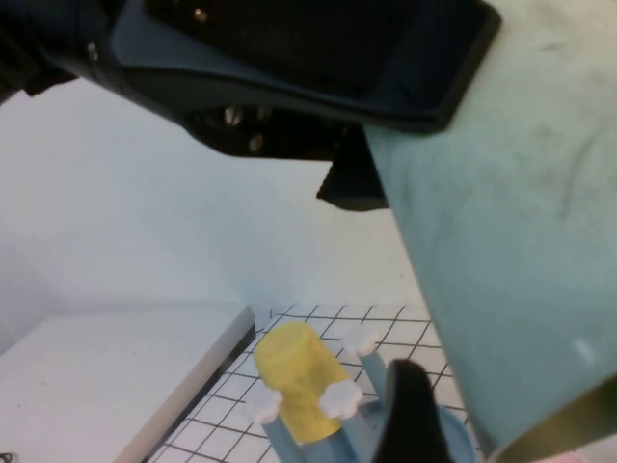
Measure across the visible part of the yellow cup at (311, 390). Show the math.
Real size ~ 10.2 cm
Endpoints: (280, 327), (333, 433)
Apparent size = sqrt((333 - 280)**2 + (433 - 327)**2) = 119 px
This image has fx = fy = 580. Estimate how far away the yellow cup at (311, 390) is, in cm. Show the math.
Distance from the camera = focal length * real size / apparent size = 580 * 10.2 / 119 = 49.7 cm
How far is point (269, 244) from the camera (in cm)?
78.4
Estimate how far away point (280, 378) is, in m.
0.499
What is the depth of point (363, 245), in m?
0.713
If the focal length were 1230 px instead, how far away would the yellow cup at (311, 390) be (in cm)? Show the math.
Distance from the camera = focal length * real size / apparent size = 1230 * 10.2 / 119 = 105.4 cm
